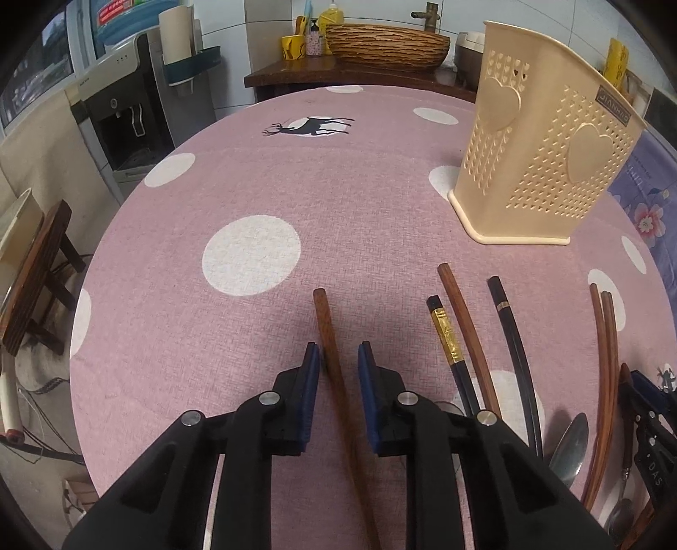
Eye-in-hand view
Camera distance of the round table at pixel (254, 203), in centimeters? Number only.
19.4
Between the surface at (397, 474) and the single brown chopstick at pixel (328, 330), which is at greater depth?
single brown chopstick at pixel (328, 330)
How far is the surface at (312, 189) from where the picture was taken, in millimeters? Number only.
202
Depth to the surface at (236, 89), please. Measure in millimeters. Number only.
614
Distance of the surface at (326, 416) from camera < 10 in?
Yes
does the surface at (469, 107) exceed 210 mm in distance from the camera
Yes
